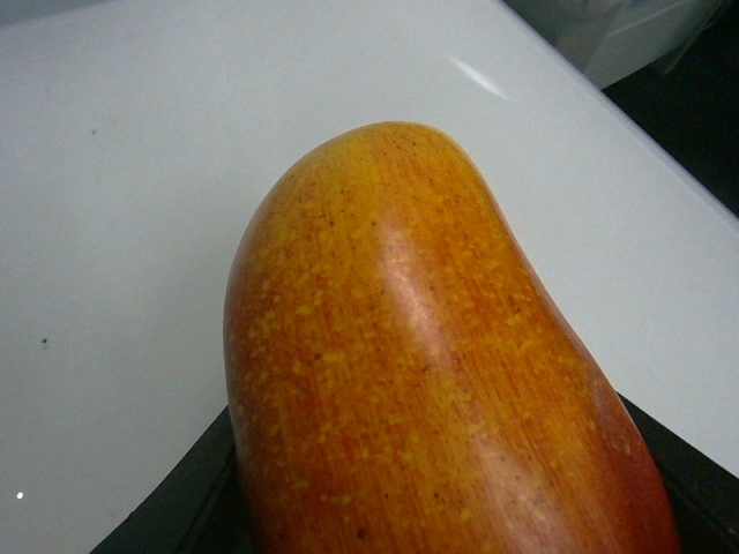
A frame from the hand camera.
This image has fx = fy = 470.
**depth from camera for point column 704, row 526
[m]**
0.063 meters

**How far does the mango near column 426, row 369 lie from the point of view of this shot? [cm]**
5.8 centimeters

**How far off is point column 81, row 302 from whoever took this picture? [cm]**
12.3 centimeters

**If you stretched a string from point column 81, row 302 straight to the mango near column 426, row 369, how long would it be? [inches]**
4.2 inches

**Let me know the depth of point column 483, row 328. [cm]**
6.1 centimeters

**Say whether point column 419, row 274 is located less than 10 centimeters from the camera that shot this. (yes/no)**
yes

